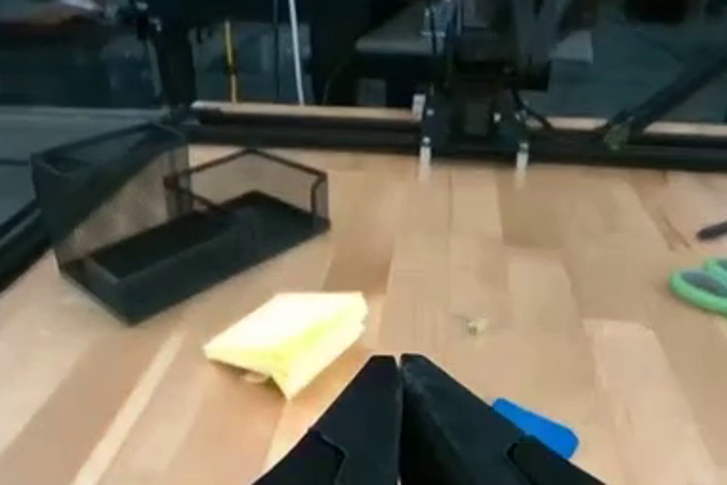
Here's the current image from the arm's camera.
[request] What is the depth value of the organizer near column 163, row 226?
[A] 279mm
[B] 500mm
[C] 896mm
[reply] B
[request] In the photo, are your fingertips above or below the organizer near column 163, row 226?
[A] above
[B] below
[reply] B
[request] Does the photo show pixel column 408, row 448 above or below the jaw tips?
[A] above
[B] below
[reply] B
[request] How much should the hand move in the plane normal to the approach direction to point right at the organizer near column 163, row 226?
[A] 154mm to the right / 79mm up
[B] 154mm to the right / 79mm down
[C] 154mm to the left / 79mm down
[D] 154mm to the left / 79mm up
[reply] C
